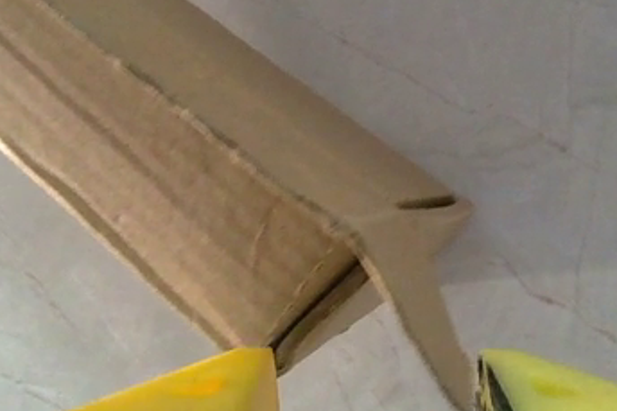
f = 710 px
Tell me the sideways distance I'd have to cover to line up with the cardboard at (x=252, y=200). Tell me briefly. 21 mm to the left.
Given the gripper's current pointing direction, how far ahead of the fingertips is the cardboard? Tell me briefly. Estimated 33 mm.
